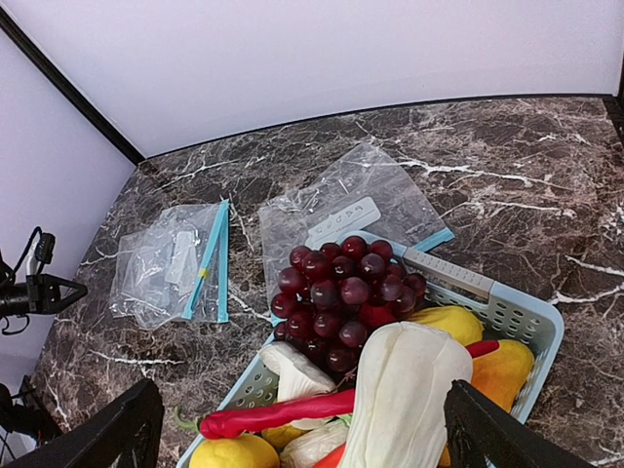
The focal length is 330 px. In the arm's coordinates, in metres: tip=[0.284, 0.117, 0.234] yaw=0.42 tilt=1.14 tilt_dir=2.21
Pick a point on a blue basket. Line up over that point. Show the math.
Blue basket: at (512, 314)
Spot straight below the gripper: (368, 420)
Offset right in the image ≈ 0.099 m
Offset up in the image ≈ 0.067 m
Image right, in the arm's axes = (cos(yaw), sin(yaw)) = (cos(0.42), sin(0.42)) = (0.913, 0.408)
Image up, in the arm's axes = (-sin(yaw), cos(yaw)) = (-0.408, 0.913)
Move = offset right * image right + offset up * image up = 0.099 * (0.913, 0.408) + 0.067 * (-0.408, 0.913) = (0.063, 0.102) m
New position = tip + move = (0.284, 0.117) + (0.063, 0.102) = (0.347, 0.219) m
Distance to move = sqrt(0.063^2 + 0.102^2) = 0.120 m
Lined up already (within 0.02 m)? 0.120 >= 0.02, so no
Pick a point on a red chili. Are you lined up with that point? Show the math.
Red chili: at (219, 424)
Spot straight below the gripper: (368, 420)
Offset right in the image ≈ -0.135 m
Offset up in the image ≈ 0.004 m
Image right, in the arm's axes = (cos(yaw), sin(yaw)) = (cos(0.42), sin(0.42)) = (0.913, 0.408)
Image up, in the arm's axes = (-sin(yaw), cos(yaw)) = (-0.408, 0.913)
Move = offset right * image right + offset up * image up = -0.135 * (0.913, 0.408) + 0.004 * (-0.408, 0.913) = (-0.125, -0.051) m
New position = tip + move = (0.284, 0.117) + (-0.125, -0.051) = (0.159, 0.066) m
Distance to move = sqrt((-0.125)^2 + (-0.051)^2) = 0.135 m
Lined up (within 0.02 m)? 0.135 >= 0.02, so no
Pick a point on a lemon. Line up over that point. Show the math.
Lemon: at (248, 450)
Spot straight below the gripper: (368, 420)
Offset right in the image ≈ -0.117 m
Offset up in the image ≈ -0.016 m
Image right, in the arm's axes = (cos(yaw), sin(yaw)) = (cos(0.42), sin(0.42)) = (0.913, 0.408)
Image up, in the arm's axes = (-sin(yaw), cos(yaw)) = (-0.408, 0.913)
Move = offset right * image right + offset up * image up = -0.117 * (0.913, 0.408) + (-0.016) * (-0.408, 0.913) = (-0.100, -0.062) m
New position = tip + move = (0.284, 0.117) + (-0.100, -0.062) = (0.184, 0.055) m
Distance to move = sqrt((-0.100)^2 + (-0.062)^2) = 0.118 m
Lined up already (within 0.02 m)? 0.118 >= 0.02, so no
